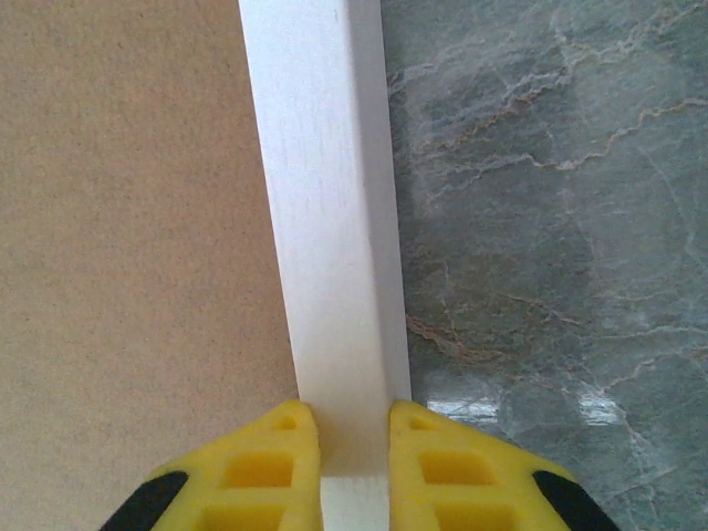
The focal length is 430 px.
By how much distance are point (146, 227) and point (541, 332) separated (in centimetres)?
10.4

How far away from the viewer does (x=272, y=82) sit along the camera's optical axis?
0.249 feet

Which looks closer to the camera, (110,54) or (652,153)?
(652,153)

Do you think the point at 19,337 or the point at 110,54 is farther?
the point at 19,337

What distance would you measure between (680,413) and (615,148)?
5.9 cm

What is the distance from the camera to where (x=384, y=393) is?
0.086 meters

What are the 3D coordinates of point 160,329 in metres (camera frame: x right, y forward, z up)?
(-0.058, 0.127, -0.020)

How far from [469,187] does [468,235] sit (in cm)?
1.0

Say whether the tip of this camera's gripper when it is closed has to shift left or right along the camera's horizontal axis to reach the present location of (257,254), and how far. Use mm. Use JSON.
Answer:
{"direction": "left", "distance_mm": 26}

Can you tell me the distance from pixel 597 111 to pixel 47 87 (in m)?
0.134

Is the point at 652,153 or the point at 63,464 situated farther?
the point at 63,464

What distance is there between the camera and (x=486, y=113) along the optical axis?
0.087 meters

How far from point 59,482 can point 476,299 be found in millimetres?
171

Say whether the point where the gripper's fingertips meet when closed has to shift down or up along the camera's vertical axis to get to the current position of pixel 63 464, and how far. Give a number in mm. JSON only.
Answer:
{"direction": "down", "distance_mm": 40}

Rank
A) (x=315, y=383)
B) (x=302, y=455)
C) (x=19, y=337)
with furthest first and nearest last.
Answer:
(x=19, y=337)
(x=315, y=383)
(x=302, y=455)

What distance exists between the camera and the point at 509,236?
93 millimetres

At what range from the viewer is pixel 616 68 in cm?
7.9

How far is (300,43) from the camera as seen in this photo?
73 millimetres

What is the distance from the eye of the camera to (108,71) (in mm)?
108

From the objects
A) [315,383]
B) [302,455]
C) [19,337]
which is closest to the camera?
[302,455]

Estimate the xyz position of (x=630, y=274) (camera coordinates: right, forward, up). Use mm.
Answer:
(56, 88, -3)

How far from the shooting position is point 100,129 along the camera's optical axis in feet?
0.371

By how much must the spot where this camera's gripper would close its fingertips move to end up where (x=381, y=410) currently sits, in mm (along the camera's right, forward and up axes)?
(4, -6, 5)

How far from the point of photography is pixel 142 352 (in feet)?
0.431

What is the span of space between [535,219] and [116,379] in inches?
5.23

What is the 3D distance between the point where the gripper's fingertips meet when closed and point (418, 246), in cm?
4.1

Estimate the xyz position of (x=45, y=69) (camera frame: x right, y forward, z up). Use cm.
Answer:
(-8.2, 11.3, 5.1)
